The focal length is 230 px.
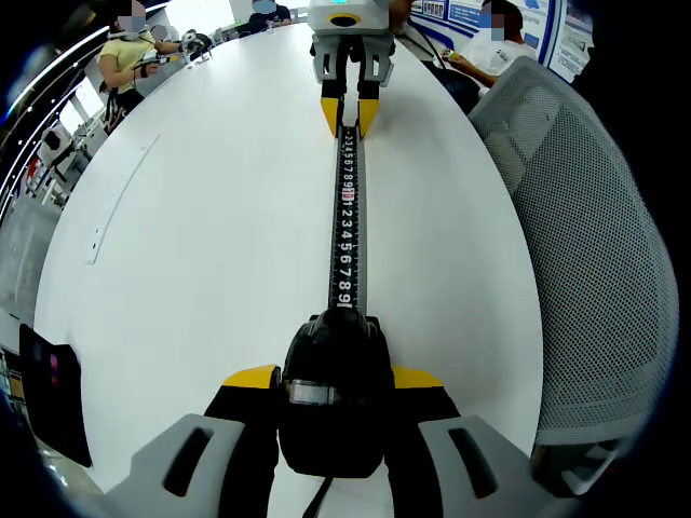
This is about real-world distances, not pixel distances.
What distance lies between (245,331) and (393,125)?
287 mm

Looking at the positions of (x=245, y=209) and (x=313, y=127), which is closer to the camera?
(x=245, y=209)

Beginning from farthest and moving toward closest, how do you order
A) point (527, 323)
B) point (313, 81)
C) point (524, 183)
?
point (313, 81), point (524, 183), point (527, 323)

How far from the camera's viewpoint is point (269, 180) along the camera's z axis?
22.5cm

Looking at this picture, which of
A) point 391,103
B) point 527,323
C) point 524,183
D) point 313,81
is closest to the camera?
point 527,323

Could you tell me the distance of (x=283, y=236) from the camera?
19.8cm

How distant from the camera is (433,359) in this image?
153 mm

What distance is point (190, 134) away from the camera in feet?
0.957

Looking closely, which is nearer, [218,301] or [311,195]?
[218,301]

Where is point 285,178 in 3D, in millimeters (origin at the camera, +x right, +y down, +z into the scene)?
(-58, -89, 224)

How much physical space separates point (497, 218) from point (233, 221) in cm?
26.9

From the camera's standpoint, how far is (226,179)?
23.2 cm

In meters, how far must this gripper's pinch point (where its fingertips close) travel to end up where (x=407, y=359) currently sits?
0.063

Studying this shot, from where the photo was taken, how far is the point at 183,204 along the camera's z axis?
0.224m

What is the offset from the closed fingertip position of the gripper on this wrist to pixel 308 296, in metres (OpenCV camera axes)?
(-0.029, -0.033, 0.062)

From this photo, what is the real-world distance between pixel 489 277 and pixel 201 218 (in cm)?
29.5

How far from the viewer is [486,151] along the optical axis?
22.7cm

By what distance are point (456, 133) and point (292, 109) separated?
0.239 metres

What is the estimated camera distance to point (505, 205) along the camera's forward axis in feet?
0.642

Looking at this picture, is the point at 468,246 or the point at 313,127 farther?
the point at 313,127

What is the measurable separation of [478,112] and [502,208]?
181 mm

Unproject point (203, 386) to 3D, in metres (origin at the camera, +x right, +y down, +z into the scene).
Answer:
(-0.116, 0.105, 0.147)

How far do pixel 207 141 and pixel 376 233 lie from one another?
0.971 feet

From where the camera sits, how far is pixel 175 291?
0.183 m

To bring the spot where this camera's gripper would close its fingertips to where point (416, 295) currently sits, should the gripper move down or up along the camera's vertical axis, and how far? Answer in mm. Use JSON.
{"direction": "up", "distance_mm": 34}

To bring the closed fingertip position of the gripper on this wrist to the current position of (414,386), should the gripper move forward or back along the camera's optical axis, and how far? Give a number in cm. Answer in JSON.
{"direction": "back", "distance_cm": 3.2}

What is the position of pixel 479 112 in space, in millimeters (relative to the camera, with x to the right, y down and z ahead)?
(211, -228, 239)
